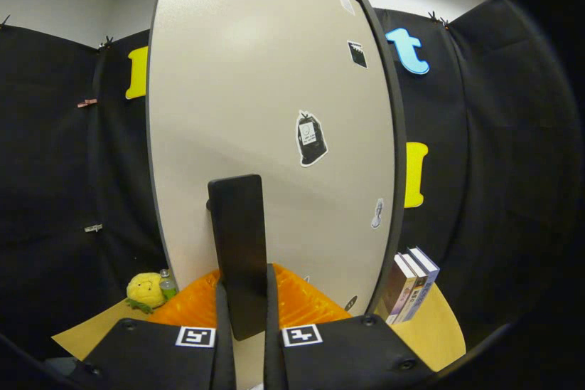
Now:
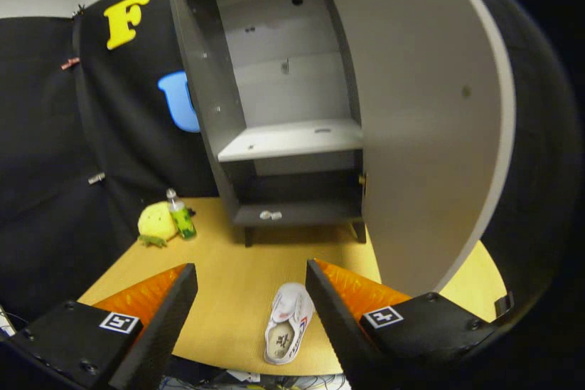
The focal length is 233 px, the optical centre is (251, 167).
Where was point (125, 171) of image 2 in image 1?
[122, 227]
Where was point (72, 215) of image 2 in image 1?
[63, 258]
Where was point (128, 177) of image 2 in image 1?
[124, 233]
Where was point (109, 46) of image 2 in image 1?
[127, 95]
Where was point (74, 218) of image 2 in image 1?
[64, 261]
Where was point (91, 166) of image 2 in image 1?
[89, 215]
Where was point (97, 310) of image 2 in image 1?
on the gripper
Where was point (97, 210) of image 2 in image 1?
[88, 258]
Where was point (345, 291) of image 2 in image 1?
on the gripper
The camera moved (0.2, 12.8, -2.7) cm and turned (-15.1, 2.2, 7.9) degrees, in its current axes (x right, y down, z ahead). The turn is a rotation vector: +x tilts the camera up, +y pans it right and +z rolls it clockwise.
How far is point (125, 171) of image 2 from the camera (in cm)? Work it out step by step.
In image 1: (122, 227)
Lens distortion: too large to triangulate
Estimated depth ≈ 99.8 cm
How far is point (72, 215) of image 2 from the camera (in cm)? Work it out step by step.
In image 1: (63, 258)
Lens distortion: too large to triangulate
Estimated depth ≈ 79.9 cm
